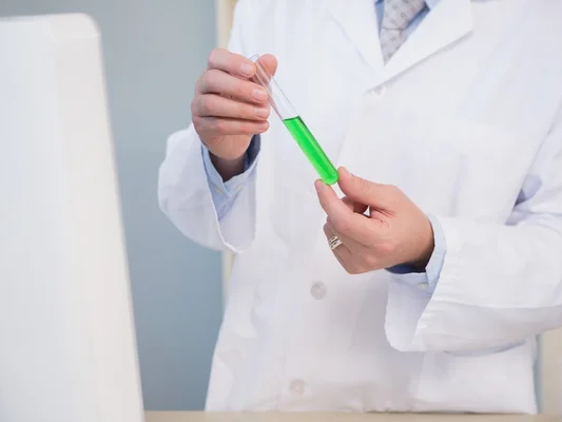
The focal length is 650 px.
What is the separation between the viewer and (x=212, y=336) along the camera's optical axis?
1705 millimetres

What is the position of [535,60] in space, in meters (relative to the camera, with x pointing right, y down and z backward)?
(0.34, -0.20, -0.87)

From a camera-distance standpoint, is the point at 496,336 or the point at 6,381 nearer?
the point at 6,381

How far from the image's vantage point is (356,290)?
2.92ft

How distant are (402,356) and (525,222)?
0.24m

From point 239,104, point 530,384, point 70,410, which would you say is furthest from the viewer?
point 530,384

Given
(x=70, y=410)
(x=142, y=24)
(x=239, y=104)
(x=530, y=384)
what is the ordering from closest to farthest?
(x=70, y=410)
(x=239, y=104)
(x=530, y=384)
(x=142, y=24)

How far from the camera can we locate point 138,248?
1.68 m

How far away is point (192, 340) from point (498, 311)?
110 centimetres

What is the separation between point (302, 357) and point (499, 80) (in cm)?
46

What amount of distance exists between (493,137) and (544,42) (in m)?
0.15

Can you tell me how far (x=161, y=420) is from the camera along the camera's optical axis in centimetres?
66

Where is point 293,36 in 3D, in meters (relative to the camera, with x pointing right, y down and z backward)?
(0.02, -0.26, -0.97)

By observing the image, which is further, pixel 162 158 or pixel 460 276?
pixel 162 158

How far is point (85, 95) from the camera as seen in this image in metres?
0.33

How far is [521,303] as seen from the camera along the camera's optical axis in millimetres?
748

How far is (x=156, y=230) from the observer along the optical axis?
1.67m

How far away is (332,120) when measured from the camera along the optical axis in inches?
36.2

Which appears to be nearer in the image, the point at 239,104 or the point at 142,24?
the point at 239,104

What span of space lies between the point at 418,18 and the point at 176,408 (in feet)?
4.03

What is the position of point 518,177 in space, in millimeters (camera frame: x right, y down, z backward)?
(311, -44, -852)

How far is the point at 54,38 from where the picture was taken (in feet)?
1.02

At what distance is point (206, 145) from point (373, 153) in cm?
25
